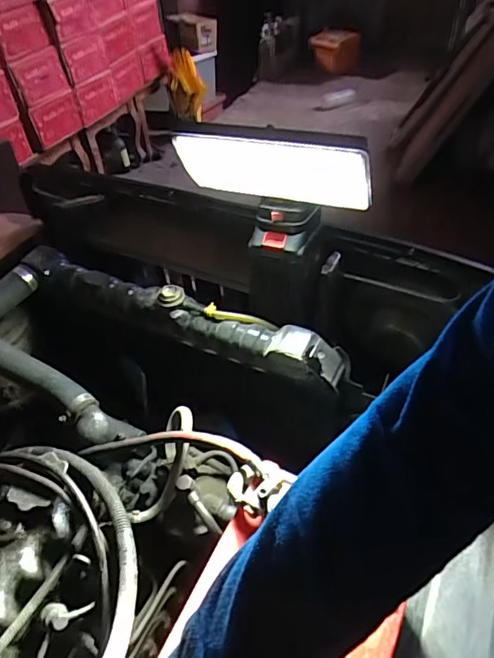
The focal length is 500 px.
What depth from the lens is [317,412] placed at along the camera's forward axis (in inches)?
28.09

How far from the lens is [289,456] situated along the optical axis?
0.762m

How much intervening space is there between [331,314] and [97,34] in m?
2.207

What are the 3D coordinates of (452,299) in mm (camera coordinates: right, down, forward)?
(284, -40, 690)

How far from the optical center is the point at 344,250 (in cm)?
74.2

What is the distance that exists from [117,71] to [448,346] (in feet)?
9.110

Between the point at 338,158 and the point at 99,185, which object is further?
the point at 99,185

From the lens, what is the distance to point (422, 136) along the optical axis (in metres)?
2.531

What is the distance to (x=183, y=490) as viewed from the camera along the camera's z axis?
613 mm

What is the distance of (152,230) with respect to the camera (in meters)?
0.880

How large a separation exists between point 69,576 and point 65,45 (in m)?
2.432

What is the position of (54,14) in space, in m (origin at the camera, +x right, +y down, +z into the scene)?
(-0.833, -1.366, 2.157)

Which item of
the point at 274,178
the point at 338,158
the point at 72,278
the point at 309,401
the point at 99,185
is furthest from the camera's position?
the point at 99,185

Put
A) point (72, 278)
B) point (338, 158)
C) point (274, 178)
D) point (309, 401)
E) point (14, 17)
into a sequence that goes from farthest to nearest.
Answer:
point (14, 17), point (72, 278), point (309, 401), point (274, 178), point (338, 158)

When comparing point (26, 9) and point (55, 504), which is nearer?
point (55, 504)

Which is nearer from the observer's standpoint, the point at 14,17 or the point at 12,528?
the point at 12,528

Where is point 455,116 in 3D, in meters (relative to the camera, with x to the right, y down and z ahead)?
(0.952, -0.972, 2.274)

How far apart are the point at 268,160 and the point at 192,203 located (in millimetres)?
330

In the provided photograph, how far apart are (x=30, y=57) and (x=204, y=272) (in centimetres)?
183.9

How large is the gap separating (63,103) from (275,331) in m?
2.072

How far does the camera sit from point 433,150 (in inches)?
91.02

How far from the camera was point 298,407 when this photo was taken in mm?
713

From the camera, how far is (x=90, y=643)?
1.902 feet
